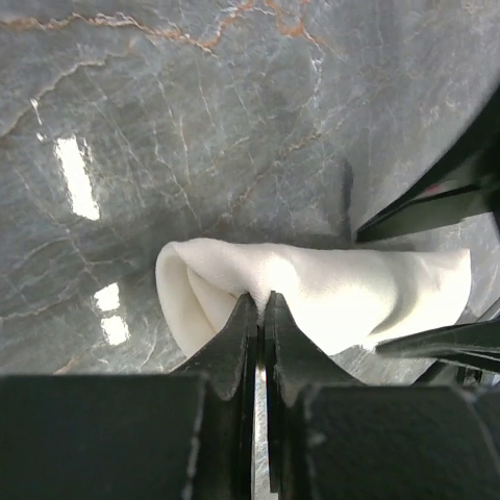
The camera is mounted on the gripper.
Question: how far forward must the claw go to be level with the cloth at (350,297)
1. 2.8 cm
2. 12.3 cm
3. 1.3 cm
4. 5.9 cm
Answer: 1

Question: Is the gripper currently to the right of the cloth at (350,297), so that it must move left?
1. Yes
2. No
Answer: 2

